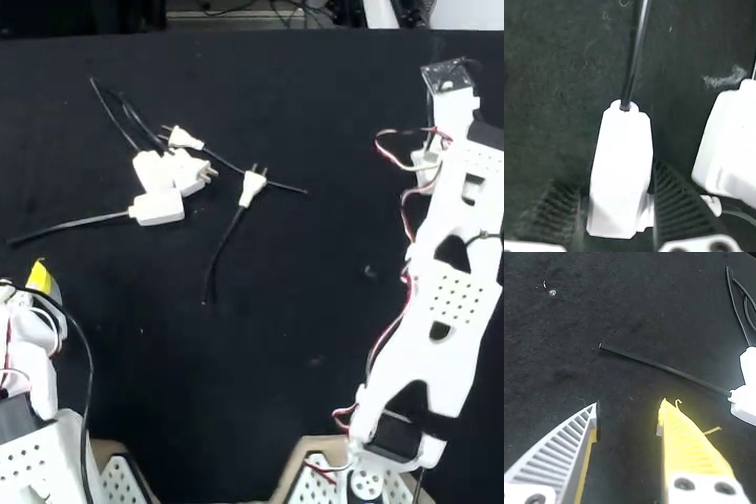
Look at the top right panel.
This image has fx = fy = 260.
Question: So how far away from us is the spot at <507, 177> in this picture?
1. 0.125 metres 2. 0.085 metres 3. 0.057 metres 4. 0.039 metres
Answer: 1. 0.125 metres

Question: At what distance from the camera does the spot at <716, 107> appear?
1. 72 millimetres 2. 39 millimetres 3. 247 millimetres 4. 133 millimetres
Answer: 4. 133 millimetres

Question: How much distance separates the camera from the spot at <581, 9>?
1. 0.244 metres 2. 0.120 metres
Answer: 2. 0.120 metres

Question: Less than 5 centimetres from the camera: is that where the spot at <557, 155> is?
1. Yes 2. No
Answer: 2. No

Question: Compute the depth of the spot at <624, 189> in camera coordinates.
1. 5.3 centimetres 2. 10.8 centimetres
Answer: 2. 10.8 centimetres

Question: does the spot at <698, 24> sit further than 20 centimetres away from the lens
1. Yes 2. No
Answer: 2. No

